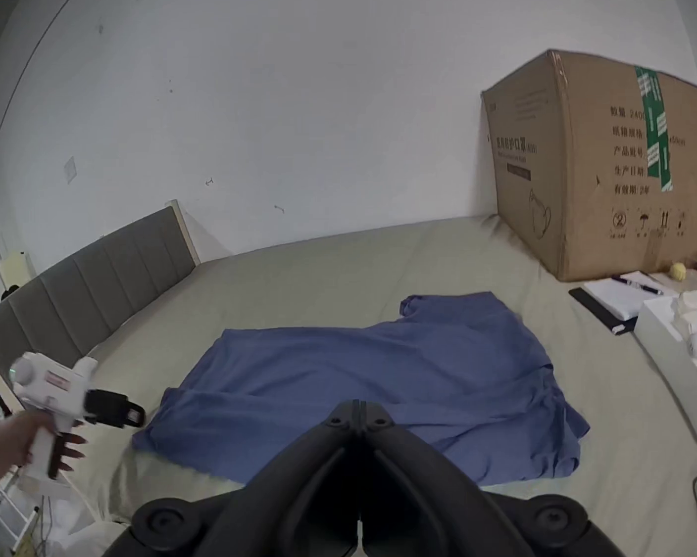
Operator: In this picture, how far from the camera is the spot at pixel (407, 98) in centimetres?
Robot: 91.7 centimeters
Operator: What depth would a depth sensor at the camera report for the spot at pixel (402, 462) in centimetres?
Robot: 6.6 centimeters
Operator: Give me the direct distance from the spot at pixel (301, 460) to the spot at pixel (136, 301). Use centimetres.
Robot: 130.7 centimeters
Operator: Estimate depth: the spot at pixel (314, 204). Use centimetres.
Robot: 119.1 centimeters
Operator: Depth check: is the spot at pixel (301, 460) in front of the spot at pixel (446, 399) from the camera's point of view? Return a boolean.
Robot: True
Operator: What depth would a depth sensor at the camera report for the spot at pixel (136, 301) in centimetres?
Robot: 100.5 centimeters
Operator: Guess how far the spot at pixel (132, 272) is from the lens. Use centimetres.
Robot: 100.4 centimeters
